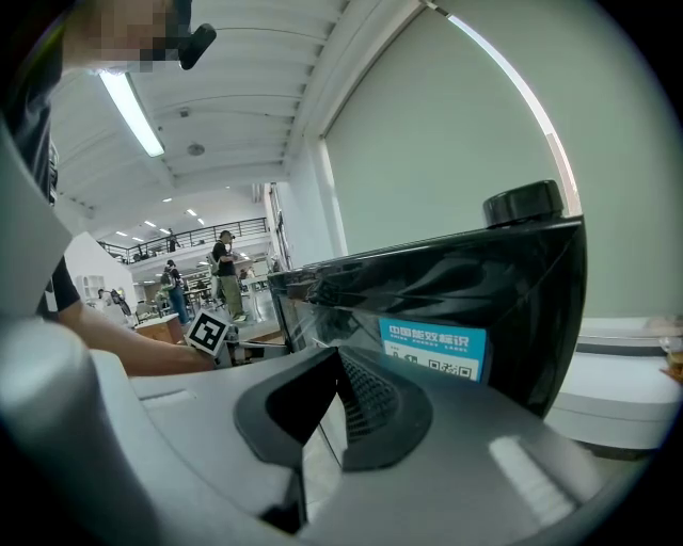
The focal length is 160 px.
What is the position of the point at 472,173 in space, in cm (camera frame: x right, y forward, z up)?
(67.6, 60.6, 48.3)

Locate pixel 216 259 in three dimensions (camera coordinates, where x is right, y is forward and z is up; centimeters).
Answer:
(-210.4, 239.6, 15.6)

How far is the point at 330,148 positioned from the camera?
1642 mm

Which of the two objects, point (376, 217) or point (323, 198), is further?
point (323, 198)

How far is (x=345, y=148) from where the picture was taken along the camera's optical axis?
1419mm

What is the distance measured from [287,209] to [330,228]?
71.38 inches

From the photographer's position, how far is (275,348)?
0.883 feet

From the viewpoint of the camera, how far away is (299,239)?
2786 millimetres

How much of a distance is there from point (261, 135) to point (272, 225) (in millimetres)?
3896

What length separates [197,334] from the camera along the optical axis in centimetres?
22.2

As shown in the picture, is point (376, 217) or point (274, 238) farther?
point (274, 238)

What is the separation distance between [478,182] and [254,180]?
2922 millimetres

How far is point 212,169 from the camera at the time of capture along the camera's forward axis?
1.989 meters

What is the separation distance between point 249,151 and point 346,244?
81.83 inches

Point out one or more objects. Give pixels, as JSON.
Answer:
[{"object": "blue sticker", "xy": [432, 349]}, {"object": "fridge", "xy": [448, 278]}]

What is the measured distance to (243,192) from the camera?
16.207ft

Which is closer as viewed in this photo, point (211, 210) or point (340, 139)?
point (340, 139)

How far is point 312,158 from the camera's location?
1668mm
